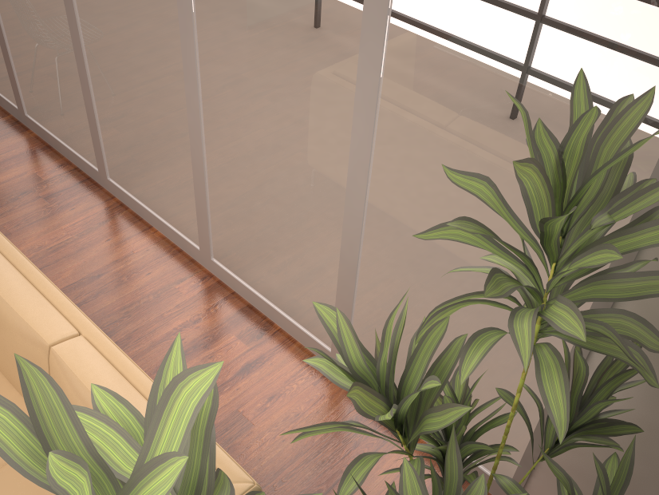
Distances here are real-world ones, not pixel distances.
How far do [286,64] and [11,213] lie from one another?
94.8 inches

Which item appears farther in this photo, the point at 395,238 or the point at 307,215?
the point at 307,215

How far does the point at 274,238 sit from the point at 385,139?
3.23ft

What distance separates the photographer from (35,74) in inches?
176

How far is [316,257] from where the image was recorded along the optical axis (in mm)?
3142

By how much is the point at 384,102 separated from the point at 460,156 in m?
0.34

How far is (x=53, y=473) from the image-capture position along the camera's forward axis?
27.8 inches

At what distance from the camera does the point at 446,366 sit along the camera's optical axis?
1854mm

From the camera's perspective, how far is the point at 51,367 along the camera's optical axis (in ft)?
7.95

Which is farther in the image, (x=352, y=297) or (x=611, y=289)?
(x=352, y=297)

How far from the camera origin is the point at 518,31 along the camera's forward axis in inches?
78.1

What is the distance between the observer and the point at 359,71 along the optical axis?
2454 millimetres

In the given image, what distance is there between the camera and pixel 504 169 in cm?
221

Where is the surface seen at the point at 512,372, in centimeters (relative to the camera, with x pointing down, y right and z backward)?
(46, 67, -257)

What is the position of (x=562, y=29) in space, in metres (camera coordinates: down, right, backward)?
(-0.56, 0.60, -1.89)

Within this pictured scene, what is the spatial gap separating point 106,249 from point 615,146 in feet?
10.4

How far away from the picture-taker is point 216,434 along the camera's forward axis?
314 cm

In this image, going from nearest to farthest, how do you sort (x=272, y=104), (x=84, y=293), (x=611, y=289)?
(x=611, y=289), (x=272, y=104), (x=84, y=293)

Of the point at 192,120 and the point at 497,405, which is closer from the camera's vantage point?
the point at 497,405

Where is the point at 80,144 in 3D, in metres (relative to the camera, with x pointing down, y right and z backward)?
(-0.65, -1.58, -4.45)

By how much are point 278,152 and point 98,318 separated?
4.63 feet

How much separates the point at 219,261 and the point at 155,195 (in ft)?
1.87

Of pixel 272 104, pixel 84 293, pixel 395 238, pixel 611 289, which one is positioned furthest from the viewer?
pixel 84 293
